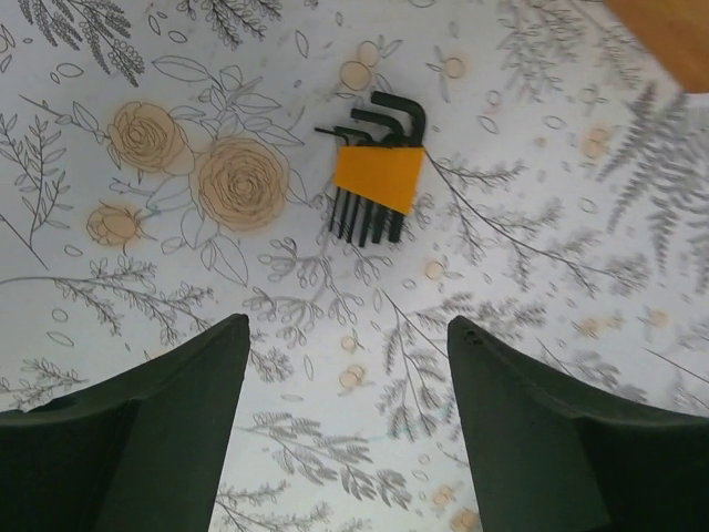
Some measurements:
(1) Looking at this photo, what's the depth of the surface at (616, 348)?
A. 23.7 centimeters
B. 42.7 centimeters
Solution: A.
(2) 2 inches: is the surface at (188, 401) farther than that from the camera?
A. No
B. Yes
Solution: B.
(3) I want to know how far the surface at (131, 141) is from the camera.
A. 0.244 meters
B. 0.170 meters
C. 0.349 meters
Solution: B.
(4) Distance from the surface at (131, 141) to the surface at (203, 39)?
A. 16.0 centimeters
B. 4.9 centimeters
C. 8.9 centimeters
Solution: B.
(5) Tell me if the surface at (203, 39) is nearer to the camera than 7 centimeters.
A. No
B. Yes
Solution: A.
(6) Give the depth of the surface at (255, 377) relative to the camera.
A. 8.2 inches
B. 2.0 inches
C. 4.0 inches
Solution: A.
